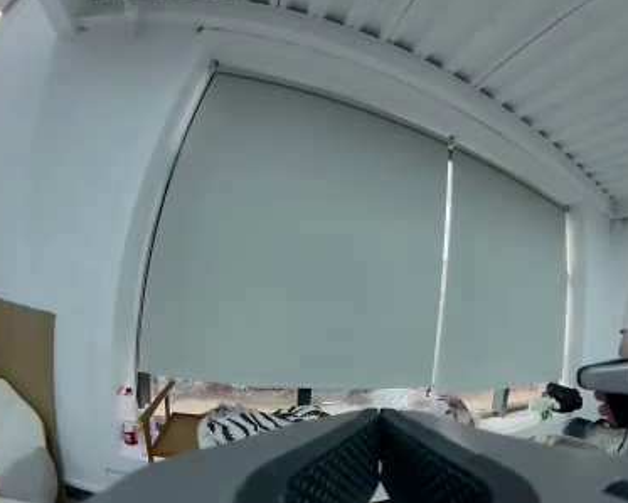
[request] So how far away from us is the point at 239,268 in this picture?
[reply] The point at 239,268 has a depth from the camera of 1325mm.
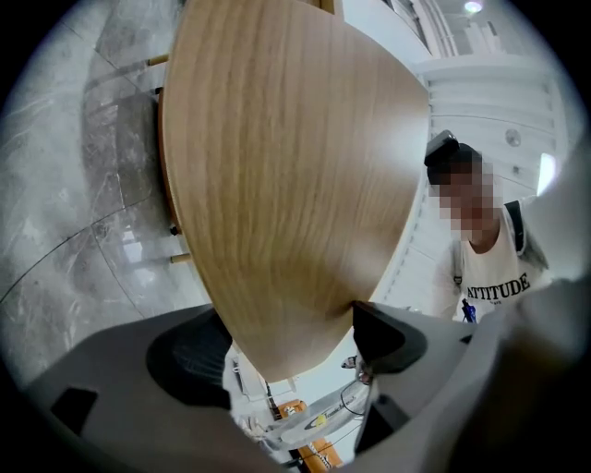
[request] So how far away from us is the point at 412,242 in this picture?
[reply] The point at 412,242 has a depth from the camera of 1984mm.
